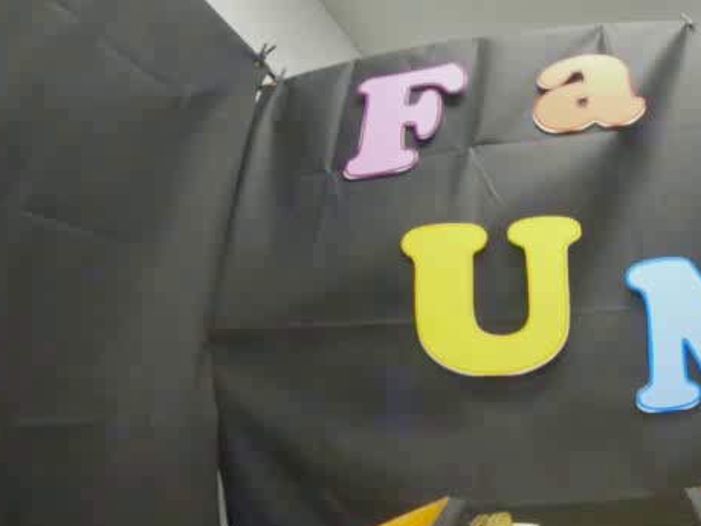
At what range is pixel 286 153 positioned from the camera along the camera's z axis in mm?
1363

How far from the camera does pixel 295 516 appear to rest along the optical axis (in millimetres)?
997

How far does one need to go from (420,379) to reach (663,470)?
1.621ft

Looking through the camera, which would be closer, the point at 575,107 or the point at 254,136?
the point at 575,107

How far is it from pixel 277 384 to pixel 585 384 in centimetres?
67.5

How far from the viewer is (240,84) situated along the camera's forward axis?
1.422 m

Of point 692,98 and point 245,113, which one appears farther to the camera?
point 245,113

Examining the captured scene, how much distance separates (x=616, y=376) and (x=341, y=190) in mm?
790

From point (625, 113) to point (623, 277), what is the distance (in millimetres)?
418

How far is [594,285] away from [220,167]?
1046 millimetres

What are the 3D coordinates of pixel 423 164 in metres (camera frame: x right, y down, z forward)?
(0.158, -0.254, 1.096)

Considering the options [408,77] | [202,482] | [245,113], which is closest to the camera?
[202,482]

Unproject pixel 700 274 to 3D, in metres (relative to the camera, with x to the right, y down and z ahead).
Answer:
(0.601, 0.018, 0.688)

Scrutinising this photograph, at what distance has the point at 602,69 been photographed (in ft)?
3.072

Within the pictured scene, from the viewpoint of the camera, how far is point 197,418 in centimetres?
113.0

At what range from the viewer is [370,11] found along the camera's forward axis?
9.099 feet

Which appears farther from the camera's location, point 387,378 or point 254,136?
point 254,136

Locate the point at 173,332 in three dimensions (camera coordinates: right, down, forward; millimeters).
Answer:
(-446, 172, 1130)

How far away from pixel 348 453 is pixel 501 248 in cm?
57.2

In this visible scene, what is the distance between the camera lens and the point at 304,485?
997 millimetres

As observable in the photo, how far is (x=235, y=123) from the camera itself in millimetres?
1406

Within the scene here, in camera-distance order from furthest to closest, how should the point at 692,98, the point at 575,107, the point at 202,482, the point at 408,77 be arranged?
the point at 408,77 → the point at 202,482 → the point at 575,107 → the point at 692,98

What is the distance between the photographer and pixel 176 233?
118.7cm
